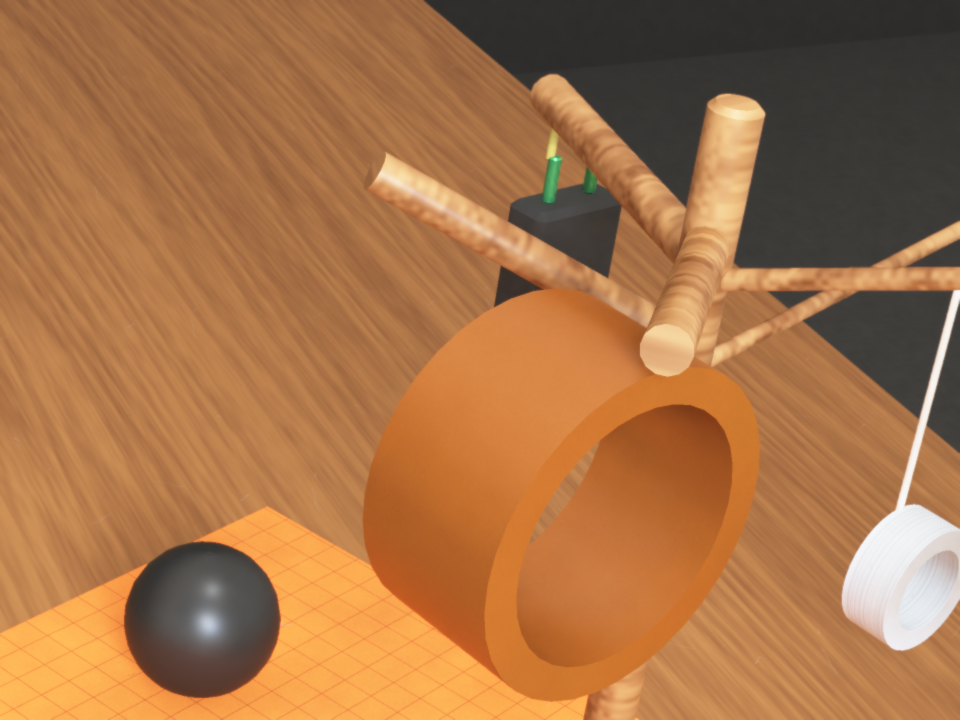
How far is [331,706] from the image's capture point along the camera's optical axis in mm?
830

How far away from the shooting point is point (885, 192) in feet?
10.89

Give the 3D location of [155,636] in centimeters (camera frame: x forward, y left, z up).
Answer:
(79.3, 11.5, -9.8)

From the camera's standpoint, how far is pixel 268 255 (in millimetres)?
1169

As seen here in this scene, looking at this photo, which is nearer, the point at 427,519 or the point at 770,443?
the point at 427,519

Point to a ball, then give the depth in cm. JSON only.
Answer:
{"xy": [202, 619], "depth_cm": 78.9}

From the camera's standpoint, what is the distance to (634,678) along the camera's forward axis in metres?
0.70

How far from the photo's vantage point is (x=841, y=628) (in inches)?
36.55

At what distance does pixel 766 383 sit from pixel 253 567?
388mm

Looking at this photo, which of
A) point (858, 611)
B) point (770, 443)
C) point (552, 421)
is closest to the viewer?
point (552, 421)

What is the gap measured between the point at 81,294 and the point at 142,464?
163mm

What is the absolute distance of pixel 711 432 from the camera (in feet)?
1.93

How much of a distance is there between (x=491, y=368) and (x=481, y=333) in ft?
0.04

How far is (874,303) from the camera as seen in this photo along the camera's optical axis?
2956mm

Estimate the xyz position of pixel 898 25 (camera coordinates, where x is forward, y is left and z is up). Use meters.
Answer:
(3.991, -0.744, 0.595)

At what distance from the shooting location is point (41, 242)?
3.754 feet

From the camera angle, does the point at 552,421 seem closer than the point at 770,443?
Yes

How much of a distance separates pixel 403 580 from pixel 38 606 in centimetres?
32.7
